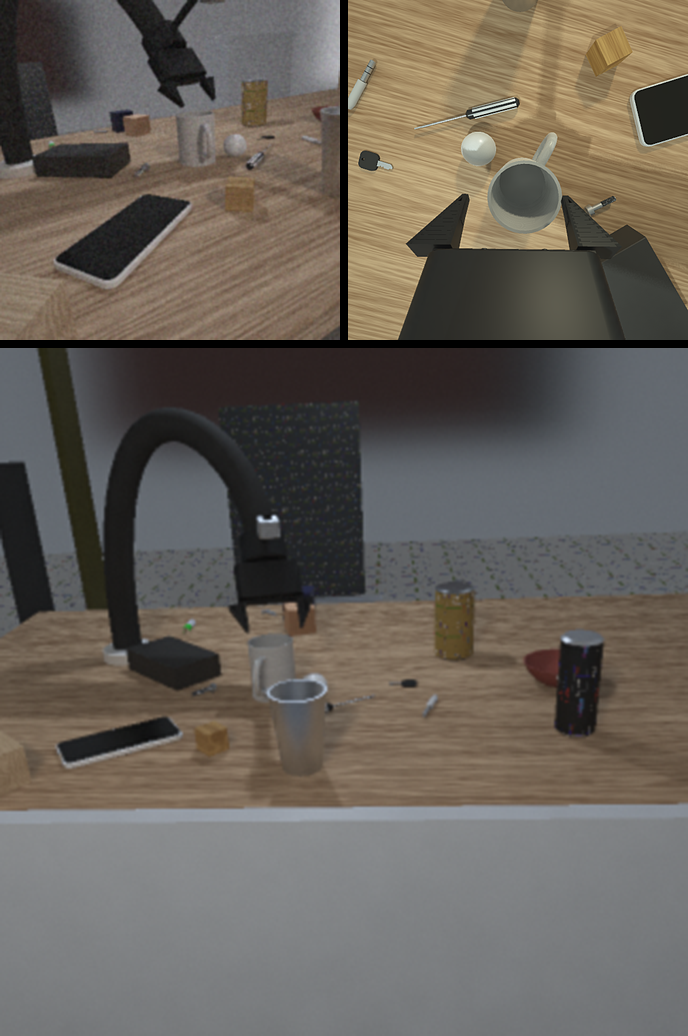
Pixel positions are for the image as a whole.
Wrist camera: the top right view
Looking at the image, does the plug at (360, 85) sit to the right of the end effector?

No

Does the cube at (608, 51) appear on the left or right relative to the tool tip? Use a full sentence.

The cube at (608, 51) is positioned to the gripper's right.

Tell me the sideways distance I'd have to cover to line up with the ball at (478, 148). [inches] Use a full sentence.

The left/right gap between the gripper fingers and the ball at (478, 148) measures 1.7 in to the left.

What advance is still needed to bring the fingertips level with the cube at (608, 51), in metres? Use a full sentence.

Measured along the approach axis, the fingertips are short of the cube at (608, 51) by 0.152 m.

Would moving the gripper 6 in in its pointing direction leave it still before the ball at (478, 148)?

No

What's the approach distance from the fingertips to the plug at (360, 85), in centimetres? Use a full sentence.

Projected onto the approach axis, the distance from the fingertips to the plug at (360, 85) comes to 14.9 cm.

